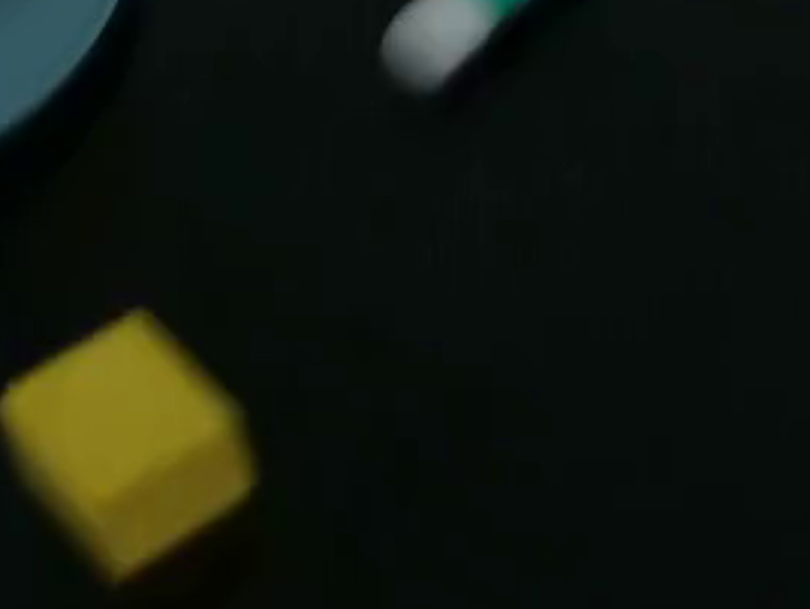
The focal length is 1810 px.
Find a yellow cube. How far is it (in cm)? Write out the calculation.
Pixel: (124, 438)
Endpoints: (69, 350), (191, 533)
Apparent size = sqrt((191 - 69)**2 + (533 - 350)**2) = 220 px
Actual size ~ 4.6 cm
Depth = focal length * actual size / apparent size = 1810 * 4.6 / 220 = 37.8 cm
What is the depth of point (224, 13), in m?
0.49
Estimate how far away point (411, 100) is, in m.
0.47
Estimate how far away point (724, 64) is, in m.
0.48
